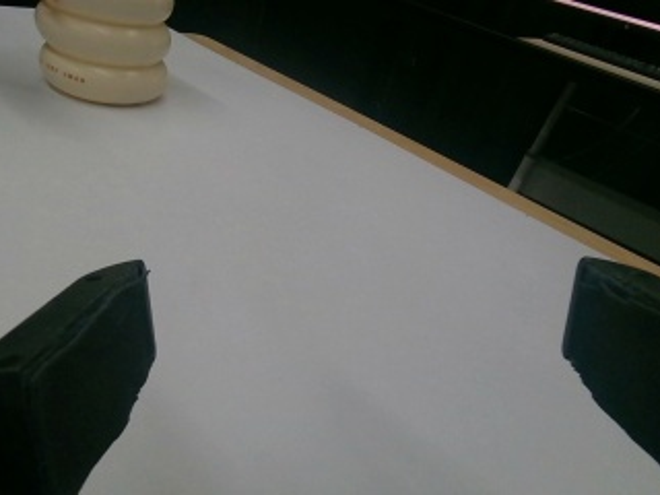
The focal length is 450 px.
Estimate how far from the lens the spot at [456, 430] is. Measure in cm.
About 20.3 centimeters
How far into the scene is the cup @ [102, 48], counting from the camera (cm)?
About 34.2 centimeters
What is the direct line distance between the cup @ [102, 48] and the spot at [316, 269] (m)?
About 0.249 meters
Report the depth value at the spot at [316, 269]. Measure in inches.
About 10.7 inches
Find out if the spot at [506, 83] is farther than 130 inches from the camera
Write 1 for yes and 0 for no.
0
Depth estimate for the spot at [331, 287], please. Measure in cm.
About 26.0 centimeters
